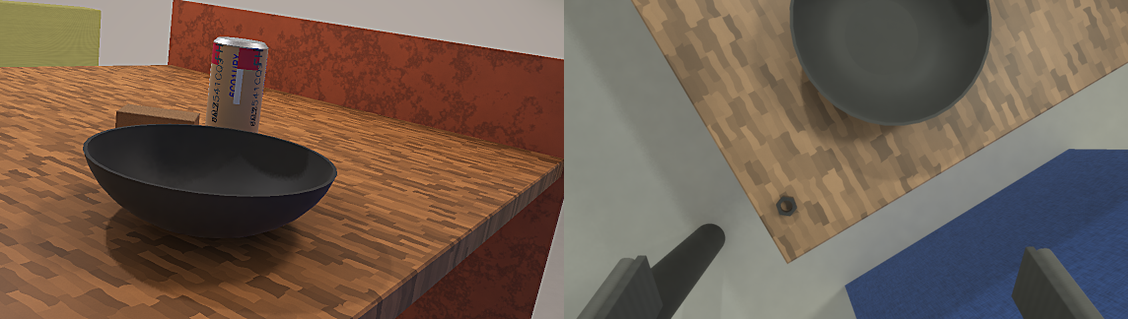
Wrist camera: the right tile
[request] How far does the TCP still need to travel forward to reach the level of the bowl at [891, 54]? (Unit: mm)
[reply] 339 mm
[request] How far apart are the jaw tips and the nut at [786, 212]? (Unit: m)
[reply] 0.304 m
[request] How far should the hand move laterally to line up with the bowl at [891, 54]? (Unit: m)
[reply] right by 0.062 m
